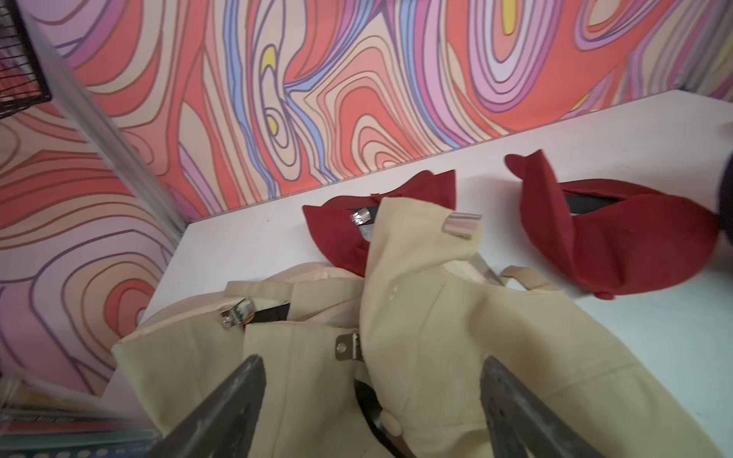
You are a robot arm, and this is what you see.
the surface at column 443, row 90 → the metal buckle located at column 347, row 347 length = 50.4 cm
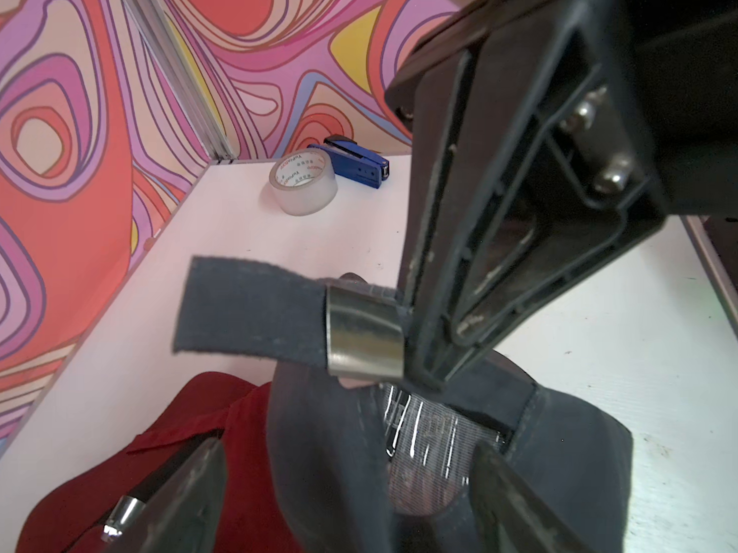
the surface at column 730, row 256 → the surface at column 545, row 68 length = 41.7 cm
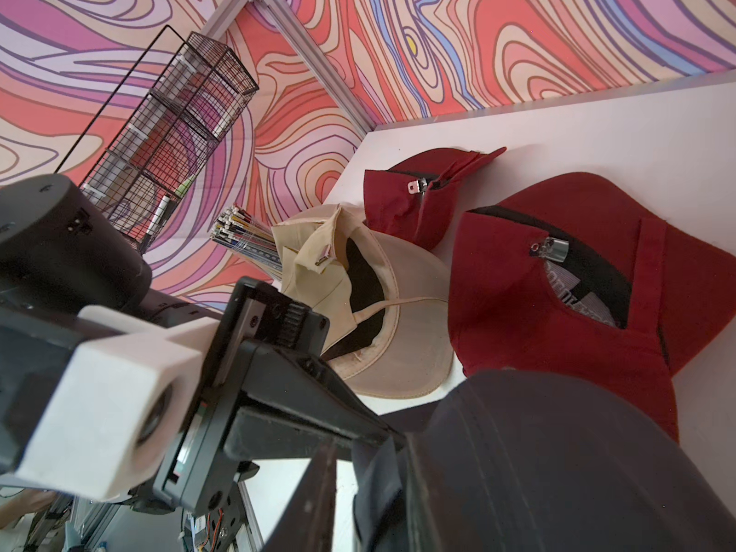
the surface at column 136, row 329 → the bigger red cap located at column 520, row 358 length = 28.9 cm
